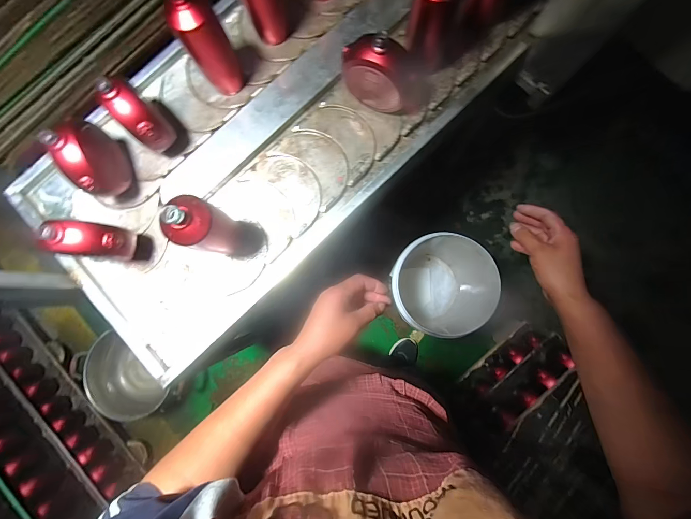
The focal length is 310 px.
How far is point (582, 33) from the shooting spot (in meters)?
0.55

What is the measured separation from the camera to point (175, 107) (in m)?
0.68

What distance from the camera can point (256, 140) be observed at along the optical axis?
65.4 cm

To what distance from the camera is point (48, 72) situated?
3.889ft

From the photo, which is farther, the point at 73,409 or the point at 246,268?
the point at 73,409

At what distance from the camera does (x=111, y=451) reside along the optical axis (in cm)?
115.2

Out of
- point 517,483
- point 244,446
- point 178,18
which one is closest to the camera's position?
point 244,446

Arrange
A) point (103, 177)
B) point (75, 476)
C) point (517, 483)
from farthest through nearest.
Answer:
point (75, 476)
point (517, 483)
point (103, 177)

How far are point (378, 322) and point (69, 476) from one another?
1.13m

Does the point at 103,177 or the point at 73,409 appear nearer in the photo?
the point at 103,177

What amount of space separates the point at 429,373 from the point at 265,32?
1.37 metres

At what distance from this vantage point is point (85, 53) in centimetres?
120.2

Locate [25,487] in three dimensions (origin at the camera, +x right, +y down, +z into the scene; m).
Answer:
(-0.930, 0.659, 0.903)

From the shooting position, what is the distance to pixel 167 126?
0.61 m

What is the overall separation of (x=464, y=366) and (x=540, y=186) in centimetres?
85.0

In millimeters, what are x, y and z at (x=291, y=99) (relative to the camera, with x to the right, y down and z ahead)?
(-111, -332, 647)

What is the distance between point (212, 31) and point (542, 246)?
637 mm

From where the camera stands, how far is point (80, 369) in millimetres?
1117

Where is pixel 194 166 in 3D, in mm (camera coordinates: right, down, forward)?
(-320, -197, 660)

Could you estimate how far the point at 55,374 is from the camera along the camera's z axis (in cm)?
121.6

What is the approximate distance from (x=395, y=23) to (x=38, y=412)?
159.0 centimetres

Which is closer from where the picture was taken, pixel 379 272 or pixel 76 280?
pixel 76 280

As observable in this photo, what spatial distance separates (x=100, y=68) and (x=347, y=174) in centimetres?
133.7
